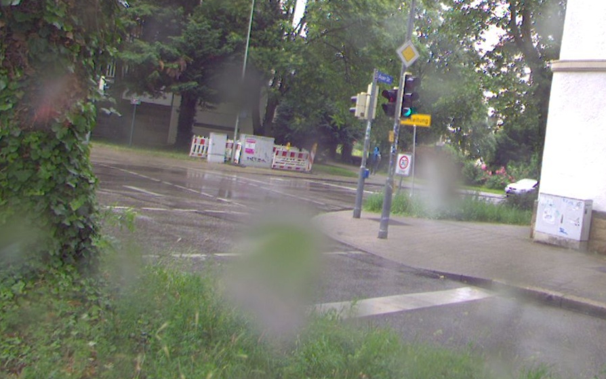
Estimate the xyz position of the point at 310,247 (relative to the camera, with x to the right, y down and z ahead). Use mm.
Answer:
(149, 893, 10975)

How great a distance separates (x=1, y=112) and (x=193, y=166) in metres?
23.1

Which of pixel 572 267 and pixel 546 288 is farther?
pixel 572 267

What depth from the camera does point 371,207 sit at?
19629 millimetres

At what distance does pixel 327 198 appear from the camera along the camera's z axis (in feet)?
72.9

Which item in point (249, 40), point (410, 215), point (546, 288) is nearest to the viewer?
point (546, 288)

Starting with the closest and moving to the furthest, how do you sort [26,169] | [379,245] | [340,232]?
[26,169] → [379,245] → [340,232]

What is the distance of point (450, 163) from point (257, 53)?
24440 millimetres

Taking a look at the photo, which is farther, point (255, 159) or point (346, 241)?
point (255, 159)

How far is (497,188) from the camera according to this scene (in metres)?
50.3

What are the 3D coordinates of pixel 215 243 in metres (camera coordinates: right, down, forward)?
(-1.22, 0.74, 10.01)

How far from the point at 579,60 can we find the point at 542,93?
8.84m

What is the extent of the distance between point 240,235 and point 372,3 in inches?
1057

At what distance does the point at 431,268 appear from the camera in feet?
34.5

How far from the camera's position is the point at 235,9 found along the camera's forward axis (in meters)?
33.3

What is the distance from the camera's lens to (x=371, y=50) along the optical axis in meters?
34.5

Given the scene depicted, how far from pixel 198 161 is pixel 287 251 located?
23.0m

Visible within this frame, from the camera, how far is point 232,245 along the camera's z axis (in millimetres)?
10026

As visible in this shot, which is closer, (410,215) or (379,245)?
(379,245)

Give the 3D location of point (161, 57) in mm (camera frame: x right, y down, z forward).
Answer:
(-6613, -6059, 32663)

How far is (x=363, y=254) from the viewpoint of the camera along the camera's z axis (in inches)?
437

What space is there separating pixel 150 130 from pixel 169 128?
4.30 feet

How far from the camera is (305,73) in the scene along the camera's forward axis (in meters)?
35.9
